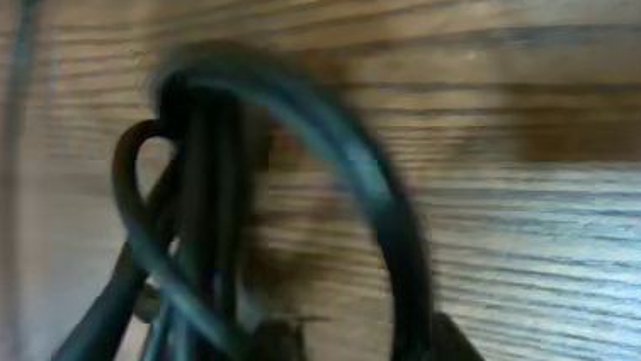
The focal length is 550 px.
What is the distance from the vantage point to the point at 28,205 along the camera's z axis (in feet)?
0.841

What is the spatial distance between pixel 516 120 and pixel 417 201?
0.109 ft

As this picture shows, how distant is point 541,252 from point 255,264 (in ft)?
0.301

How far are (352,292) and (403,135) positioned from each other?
0.053 m

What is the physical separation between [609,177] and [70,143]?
18.7 cm

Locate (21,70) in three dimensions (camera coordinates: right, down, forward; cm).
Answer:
(-11.2, -4.2, 21.5)

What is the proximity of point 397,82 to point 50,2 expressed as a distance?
129mm

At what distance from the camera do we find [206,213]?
155mm

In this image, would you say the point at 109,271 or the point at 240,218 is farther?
the point at 109,271

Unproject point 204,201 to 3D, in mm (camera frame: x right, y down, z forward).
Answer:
(-31, 6, 156)

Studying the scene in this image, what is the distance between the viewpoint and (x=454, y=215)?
127 millimetres

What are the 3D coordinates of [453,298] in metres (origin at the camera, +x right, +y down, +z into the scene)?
(0.033, 0.029, 0.138)

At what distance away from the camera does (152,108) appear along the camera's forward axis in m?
0.175

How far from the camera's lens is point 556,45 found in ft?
0.322

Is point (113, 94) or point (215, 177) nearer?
point (215, 177)

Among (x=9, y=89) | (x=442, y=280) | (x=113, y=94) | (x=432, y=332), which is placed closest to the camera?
(x=432, y=332)

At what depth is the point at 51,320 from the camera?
294mm

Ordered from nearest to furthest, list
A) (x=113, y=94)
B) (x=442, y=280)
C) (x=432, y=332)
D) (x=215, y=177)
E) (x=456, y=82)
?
(x=432, y=332), (x=456, y=82), (x=442, y=280), (x=215, y=177), (x=113, y=94)

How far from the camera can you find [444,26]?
0.110m

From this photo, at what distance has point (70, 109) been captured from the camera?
0.673ft

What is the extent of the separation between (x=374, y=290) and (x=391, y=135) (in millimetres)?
47

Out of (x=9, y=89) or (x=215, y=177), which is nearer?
(x=215, y=177)

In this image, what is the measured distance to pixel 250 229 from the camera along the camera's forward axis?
17.3 cm
